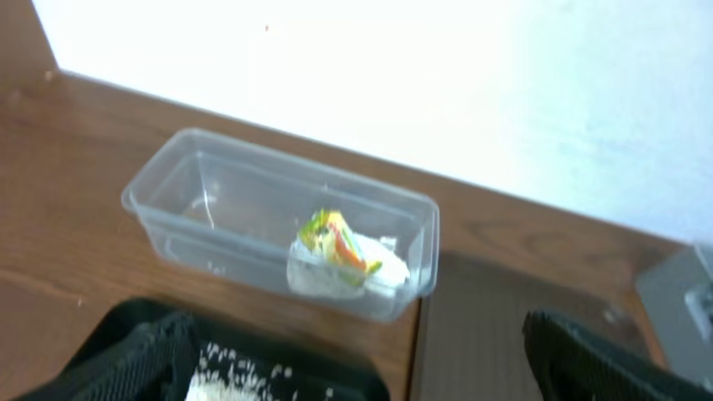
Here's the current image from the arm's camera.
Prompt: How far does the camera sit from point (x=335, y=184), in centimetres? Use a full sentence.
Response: Measured from the camera, point (x=335, y=184) is 44.6 centimetres away.

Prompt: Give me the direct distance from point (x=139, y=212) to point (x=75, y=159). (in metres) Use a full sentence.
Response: Between point (x=139, y=212) and point (x=75, y=159), the distance is 0.241 metres.

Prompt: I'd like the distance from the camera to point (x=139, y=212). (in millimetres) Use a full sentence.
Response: From the viewpoint of this photo, point (x=139, y=212) is 345 millimetres away.

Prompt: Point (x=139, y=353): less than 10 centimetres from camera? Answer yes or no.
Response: yes

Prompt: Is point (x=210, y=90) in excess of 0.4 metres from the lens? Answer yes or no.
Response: yes

